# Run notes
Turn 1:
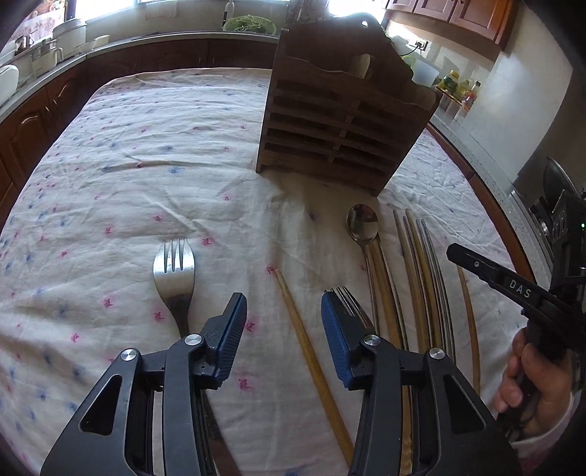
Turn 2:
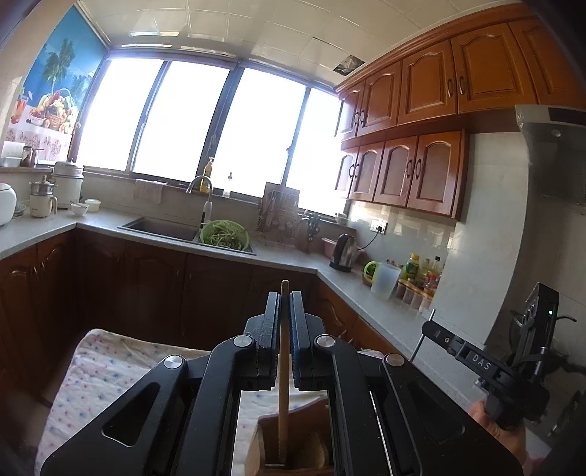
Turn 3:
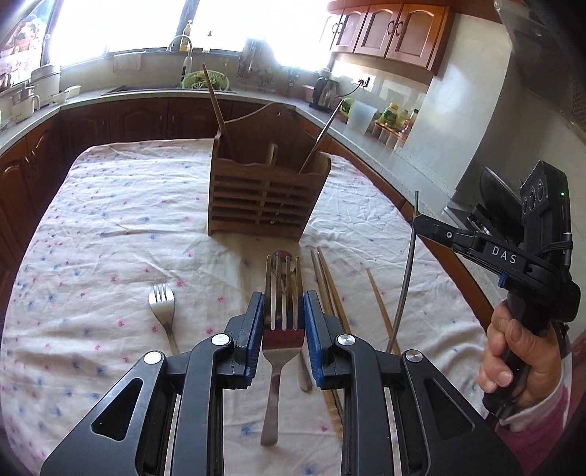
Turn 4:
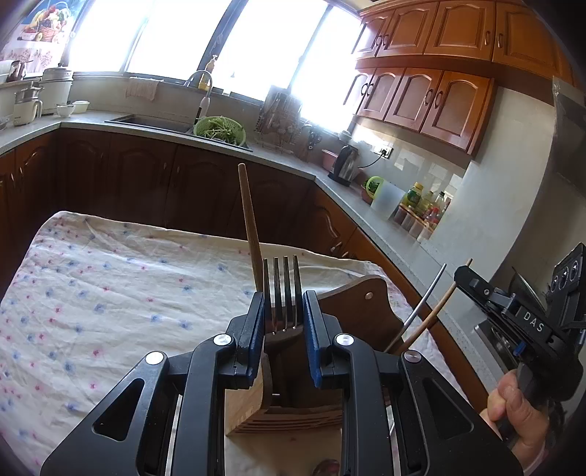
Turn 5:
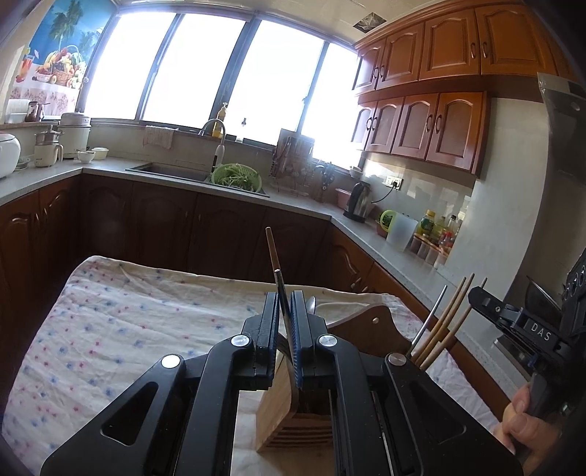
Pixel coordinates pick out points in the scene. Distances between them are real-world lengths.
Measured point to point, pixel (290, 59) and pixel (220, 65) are 58.5 cm apart.
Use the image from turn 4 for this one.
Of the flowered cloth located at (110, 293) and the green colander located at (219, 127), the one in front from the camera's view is the flowered cloth.
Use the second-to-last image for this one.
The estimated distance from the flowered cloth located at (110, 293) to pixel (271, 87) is 147.2 cm.
